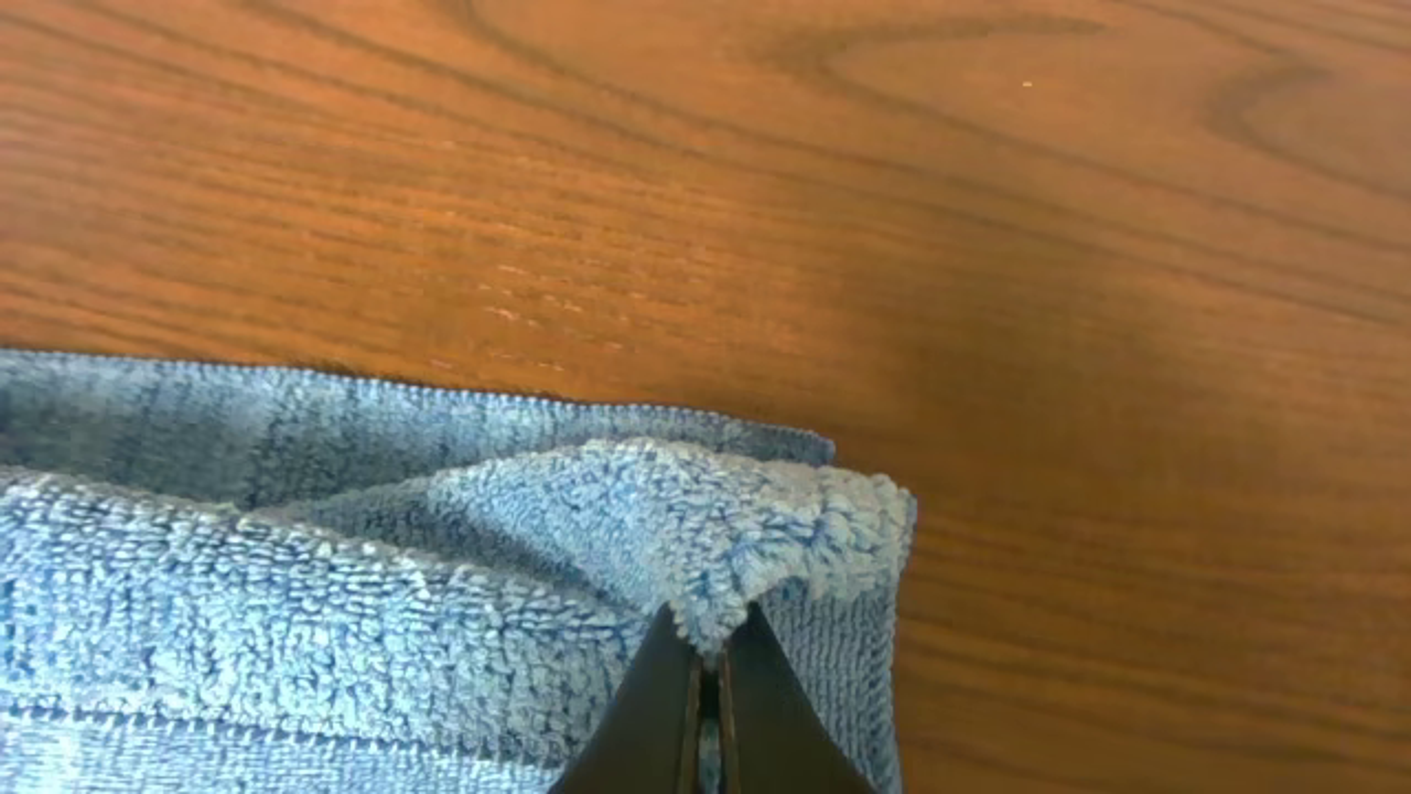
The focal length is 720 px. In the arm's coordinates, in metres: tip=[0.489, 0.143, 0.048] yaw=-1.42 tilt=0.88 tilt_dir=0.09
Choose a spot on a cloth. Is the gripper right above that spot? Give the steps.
Cloth: pixel (340, 570)
Going straight down, the gripper lands at: (679, 684)
Offset right in the image: about -0.063 m
Offset up in the image: about 0.018 m
Image right, in the arm's axes = (cos(yaw), sin(yaw)) = (cos(-1.42), sin(-1.42)) = (0.150, -0.989)
Image up, in the arm's axes = (-sin(yaw), cos(yaw)) = (0.989, 0.150)
Move = offset right * image right + offset up * image up = -0.063 * (0.150, -0.989) + 0.018 * (0.989, 0.150) = (0.008, 0.065) m
Goal = tip + move = (0.489, 0.143) + (0.008, 0.065) = (0.497, 0.208) m
Length of the move = sqrt(0.008^2 + 0.065^2) = 0.065 m
Lined up (within 0.02 m)? 0.065 >= 0.02, so no
